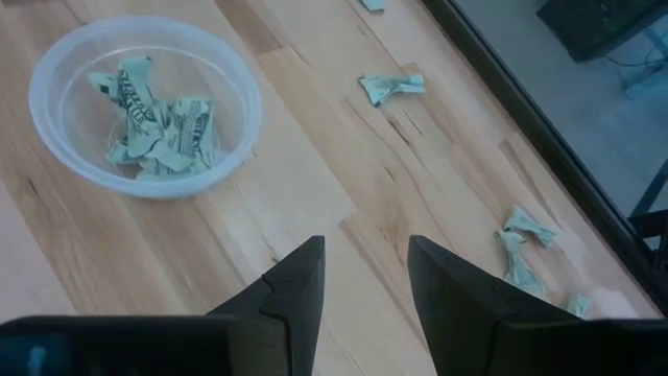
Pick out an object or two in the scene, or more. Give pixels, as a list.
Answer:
- small round clear plastic cup [143, 103]

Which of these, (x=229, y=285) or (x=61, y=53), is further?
(x=229, y=285)

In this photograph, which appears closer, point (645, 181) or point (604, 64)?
point (645, 181)

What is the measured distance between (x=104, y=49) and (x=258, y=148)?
104 mm

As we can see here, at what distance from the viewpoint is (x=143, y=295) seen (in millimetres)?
187

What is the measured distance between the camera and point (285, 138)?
25.5 cm

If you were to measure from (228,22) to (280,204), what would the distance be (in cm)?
15.9

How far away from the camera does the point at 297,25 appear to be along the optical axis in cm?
30.0

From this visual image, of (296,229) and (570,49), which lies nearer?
(296,229)

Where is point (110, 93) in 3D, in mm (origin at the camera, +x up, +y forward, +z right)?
(54, 186, -126)

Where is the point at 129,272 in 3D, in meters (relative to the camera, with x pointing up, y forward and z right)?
(-0.046, 0.189, -0.116)

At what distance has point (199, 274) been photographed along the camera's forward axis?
201mm

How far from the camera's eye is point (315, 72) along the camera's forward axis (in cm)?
28.8

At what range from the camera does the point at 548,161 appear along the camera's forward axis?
357mm

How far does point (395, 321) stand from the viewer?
235 mm

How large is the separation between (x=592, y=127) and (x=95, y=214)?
2.567 meters

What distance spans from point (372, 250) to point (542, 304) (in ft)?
0.614

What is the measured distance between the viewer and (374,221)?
0.845ft
